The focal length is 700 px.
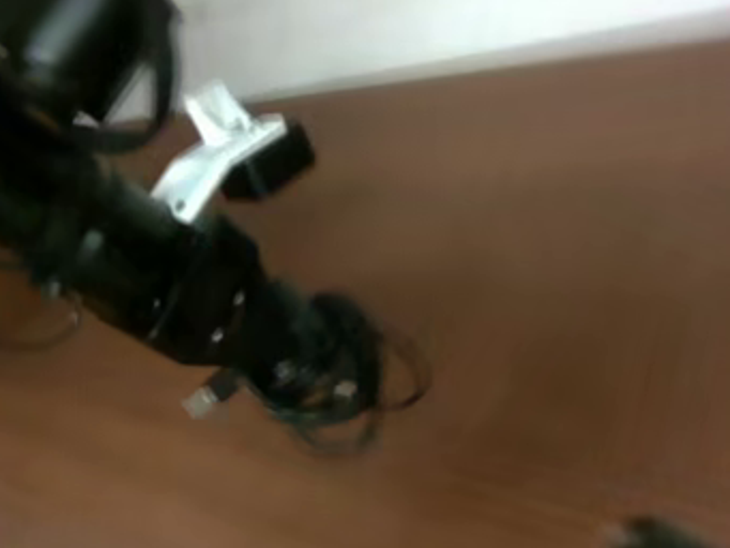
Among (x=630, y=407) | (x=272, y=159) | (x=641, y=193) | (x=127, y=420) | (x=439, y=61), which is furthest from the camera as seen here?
(x=439, y=61)

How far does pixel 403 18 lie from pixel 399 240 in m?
0.250

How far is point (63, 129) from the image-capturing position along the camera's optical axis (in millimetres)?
266

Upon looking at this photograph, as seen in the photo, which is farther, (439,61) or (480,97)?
(439,61)

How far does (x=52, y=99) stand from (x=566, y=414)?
315 mm

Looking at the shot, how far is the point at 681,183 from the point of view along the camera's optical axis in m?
0.474

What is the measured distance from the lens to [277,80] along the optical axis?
818 mm

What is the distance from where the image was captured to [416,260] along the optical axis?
1.768 feet

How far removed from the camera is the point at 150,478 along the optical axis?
52.1cm

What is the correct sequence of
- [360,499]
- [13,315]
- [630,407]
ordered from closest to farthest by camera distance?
[630,407] < [360,499] < [13,315]

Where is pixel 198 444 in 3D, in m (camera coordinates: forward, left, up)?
(0.522, 0.128, -0.131)

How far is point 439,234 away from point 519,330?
0.118 metres

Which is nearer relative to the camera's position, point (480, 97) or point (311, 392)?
point (311, 392)

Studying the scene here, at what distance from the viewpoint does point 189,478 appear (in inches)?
19.82

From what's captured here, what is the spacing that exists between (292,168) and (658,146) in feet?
0.970

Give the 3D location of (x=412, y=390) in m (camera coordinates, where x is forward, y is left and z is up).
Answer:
(0.465, -0.030, -0.078)

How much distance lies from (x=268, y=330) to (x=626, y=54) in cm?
41.3

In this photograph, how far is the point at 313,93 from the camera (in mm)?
775

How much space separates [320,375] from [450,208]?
0.850ft

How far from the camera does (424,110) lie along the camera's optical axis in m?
0.656

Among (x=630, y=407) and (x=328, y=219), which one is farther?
(x=328, y=219)

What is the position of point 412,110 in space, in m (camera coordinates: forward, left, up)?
(0.665, -0.043, 0.154)

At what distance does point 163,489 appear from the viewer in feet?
1.666
